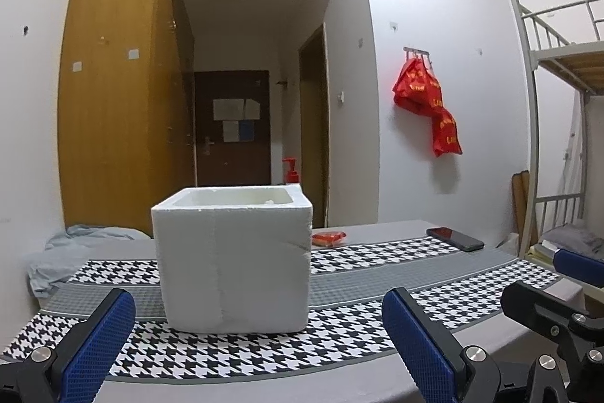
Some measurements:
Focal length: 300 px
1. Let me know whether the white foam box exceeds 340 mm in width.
Nope.
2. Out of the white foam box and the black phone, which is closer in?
The white foam box.
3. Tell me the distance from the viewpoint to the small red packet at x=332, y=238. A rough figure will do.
652 mm.
